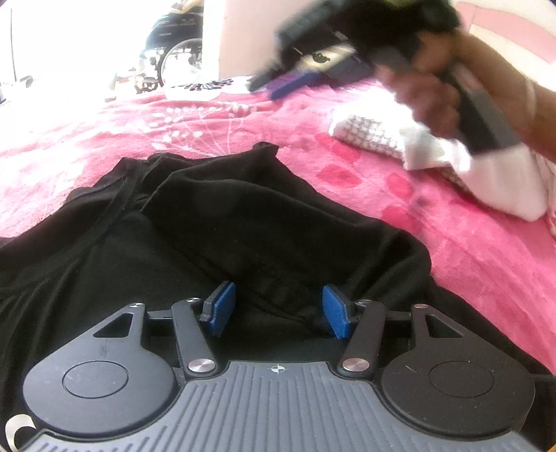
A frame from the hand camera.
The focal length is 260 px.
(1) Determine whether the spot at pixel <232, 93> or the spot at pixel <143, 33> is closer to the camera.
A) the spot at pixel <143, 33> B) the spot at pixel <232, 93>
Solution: B
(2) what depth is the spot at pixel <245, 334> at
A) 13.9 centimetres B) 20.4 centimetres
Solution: A
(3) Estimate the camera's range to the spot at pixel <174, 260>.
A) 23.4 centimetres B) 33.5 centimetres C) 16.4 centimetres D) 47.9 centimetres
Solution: C
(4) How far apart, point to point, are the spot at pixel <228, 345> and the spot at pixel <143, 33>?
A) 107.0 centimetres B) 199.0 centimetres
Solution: B
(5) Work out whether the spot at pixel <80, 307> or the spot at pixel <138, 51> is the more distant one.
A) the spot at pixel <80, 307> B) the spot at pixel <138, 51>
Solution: B
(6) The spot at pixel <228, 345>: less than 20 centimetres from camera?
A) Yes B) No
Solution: A
